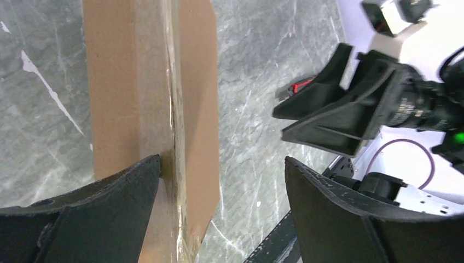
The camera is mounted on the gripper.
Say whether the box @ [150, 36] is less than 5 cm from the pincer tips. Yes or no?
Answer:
no
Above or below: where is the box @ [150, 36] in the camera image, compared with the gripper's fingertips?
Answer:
above
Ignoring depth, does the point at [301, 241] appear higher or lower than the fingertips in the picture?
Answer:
lower
